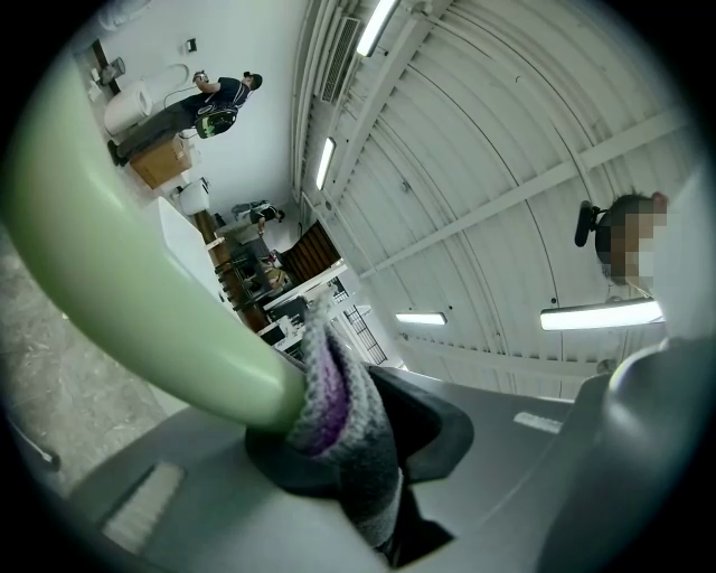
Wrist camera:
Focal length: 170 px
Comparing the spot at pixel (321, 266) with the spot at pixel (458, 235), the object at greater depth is the spot at pixel (321, 266).
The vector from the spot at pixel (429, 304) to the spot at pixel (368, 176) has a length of 7.6 feet.
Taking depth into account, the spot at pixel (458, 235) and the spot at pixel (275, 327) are 10.3 feet apart.
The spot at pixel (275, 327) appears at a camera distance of 9.3 feet.
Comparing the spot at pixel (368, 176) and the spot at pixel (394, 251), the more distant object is the spot at pixel (394, 251).
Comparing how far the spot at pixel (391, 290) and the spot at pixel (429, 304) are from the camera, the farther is the spot at pixel (391, 290).
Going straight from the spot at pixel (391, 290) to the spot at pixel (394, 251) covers 3.3 feet.
